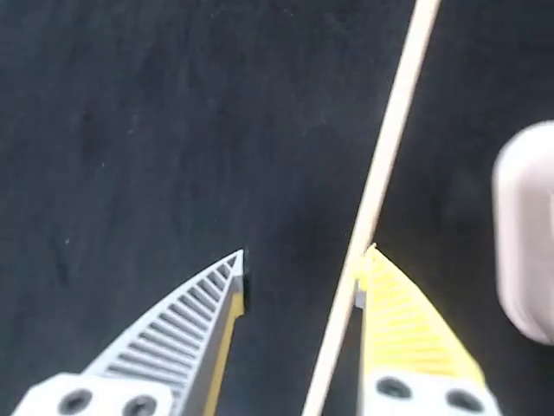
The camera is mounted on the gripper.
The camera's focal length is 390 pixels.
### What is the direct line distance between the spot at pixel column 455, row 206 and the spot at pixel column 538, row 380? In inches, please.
About 3.3 inches

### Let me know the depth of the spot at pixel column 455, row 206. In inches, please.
About 6.1 inches

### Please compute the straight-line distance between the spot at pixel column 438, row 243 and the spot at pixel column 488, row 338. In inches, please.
About 1.8 inches

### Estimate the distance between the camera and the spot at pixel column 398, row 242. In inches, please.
About 6.3 inches

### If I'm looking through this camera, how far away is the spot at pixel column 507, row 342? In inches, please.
About 6.4 inches

